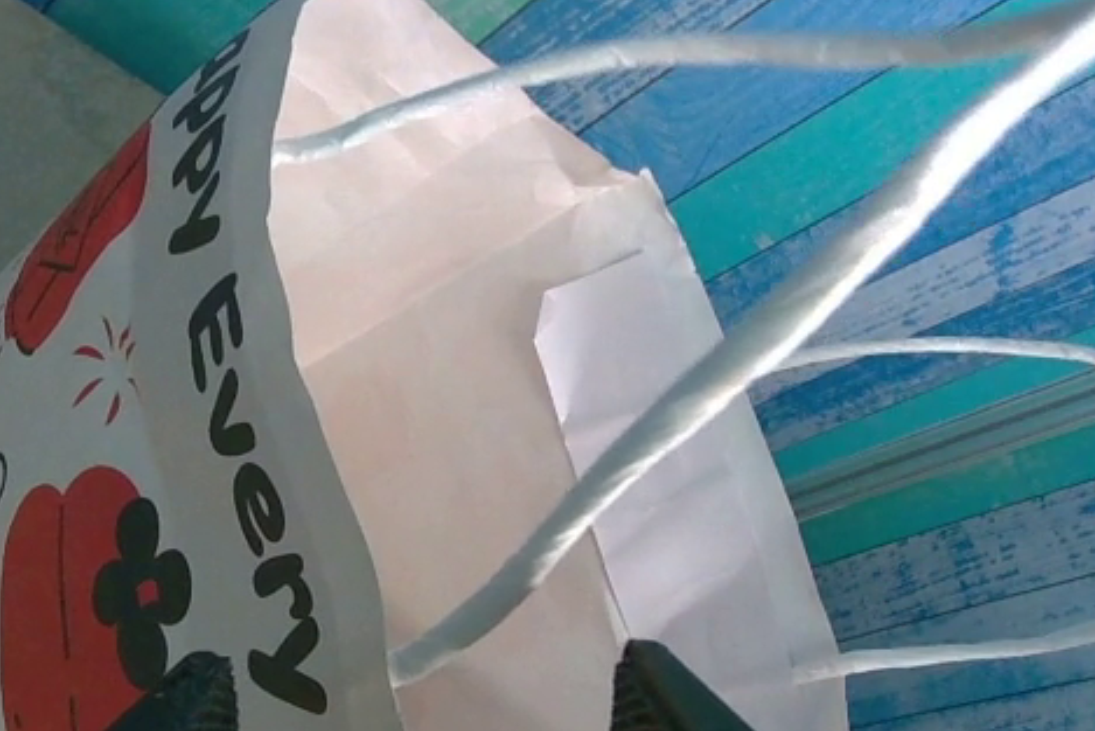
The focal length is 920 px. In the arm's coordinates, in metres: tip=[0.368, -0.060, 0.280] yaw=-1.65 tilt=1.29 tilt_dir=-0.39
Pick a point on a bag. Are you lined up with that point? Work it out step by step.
Bag: at (232, 400)
Going straight down, the gripper lands at: (365, 714)
Offset right in the image ≈ -0.015 m
Offset up in the image ≈ 0.044 m
Image right, in the arm's axes = (cos(yaw), sin(yaw)) = (cos(-1.65), sin(-1.65)) = (-0.079, -0.997)
Image up, in the arm's axes = (-sin(yaw), cos(yaw)) = (0.997, -0.079)
Move = offset right × image right + offset up × image up = -0.015 × (-0.079, -0.997) + 0.044 × (0.997, -0.079) = (0.045, 0.011) m
Target = tip + move = (0.368, -0.060) + (0.045, 0.011) = (0.413, -0.049) m
Distance to move = √(0.045² + 0.011²) = 0.046 m
Lined up (within 0.02 m)? 0.046 ≥ 0.02, so no
